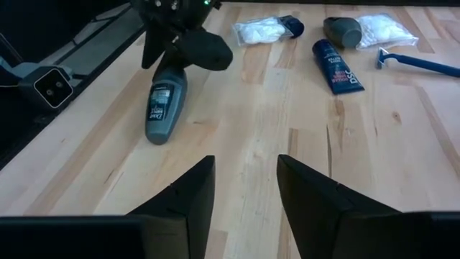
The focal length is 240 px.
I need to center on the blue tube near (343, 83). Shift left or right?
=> right
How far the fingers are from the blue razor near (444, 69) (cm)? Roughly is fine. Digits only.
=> 39
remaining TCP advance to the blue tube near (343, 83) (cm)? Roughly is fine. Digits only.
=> 23
